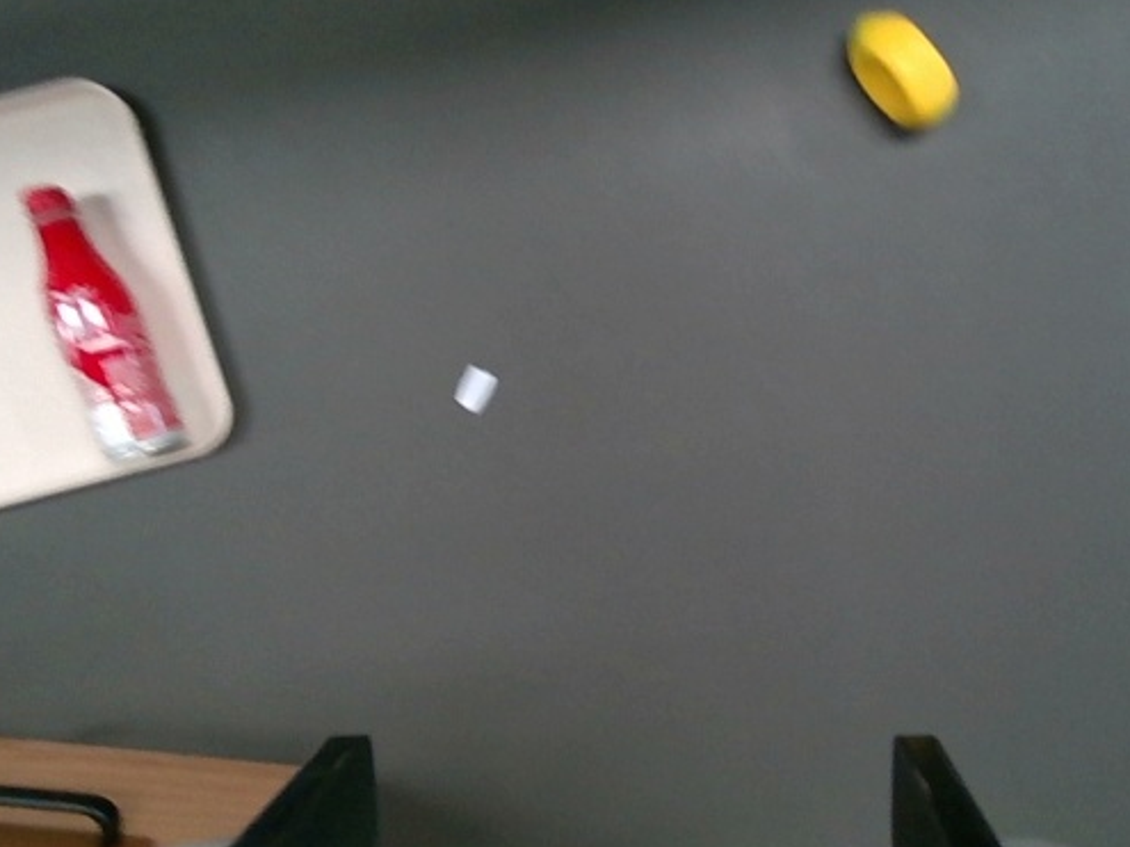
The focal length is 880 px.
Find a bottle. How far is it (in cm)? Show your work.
Position in the image: (99, 325)
Edge pixels: (43, 185), (147, 454)
Size in pixels = √((147 − 43)² + (454 − 185)²) = 288 px
Physical size ≈ 19.2 cm
Distance = focal length × physical size ÷ size in pixels = 880 × 19.2 ÷ 288 = 58.7 cm
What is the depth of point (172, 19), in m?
0.60
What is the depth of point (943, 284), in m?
0.66
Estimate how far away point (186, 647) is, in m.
0.66
